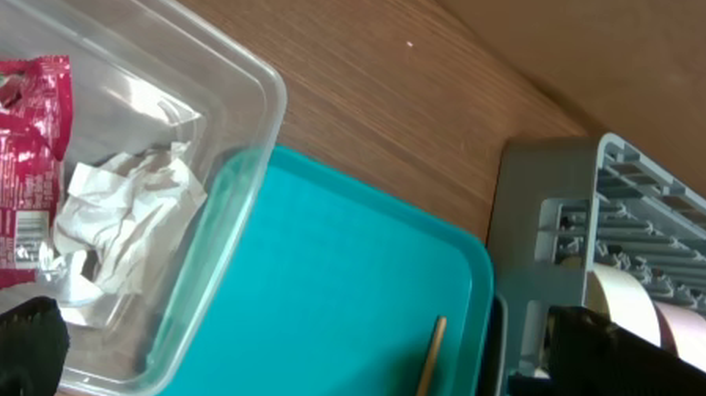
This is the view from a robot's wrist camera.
Is the gripper going to be short of the red wrapper even after moving 10 inches in the direction it points? Yes or no?
Answer: No
How far does the TCP still need to travel forward to reach the level of the wooden stick (inches)? Number only.
Answer: 11.0
The gripper needs to line up with the teal tray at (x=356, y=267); what side-to-side move does that take (inches)? Number only. Count left as positive.
Answer: -1.5
What forward advance puts the fingertips level with the teal tray (inches)? Number only.
Answer: 10.6
hmm, the wooden stick... left of my hand or right?
Answer: right
Tell me the sideways offset of the red wrapper relative to the end effector. Report lengths in inches. Number only. Positive means left.
Answer: +6.8
